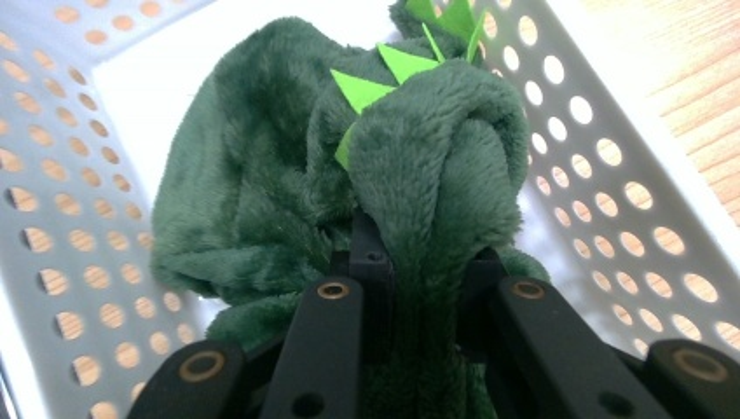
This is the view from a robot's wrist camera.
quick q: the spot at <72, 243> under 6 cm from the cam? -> Nope.
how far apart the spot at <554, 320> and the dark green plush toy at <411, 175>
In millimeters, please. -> 37 mm.
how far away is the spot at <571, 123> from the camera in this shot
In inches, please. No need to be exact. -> 4 in.
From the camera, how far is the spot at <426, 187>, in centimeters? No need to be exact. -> 8 cm.
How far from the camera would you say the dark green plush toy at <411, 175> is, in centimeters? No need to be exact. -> 8 cm.
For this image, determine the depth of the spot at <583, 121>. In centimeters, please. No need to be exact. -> 11 cm.
